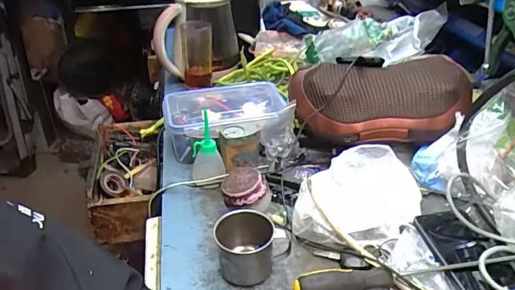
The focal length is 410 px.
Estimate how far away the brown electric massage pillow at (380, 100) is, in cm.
68.3
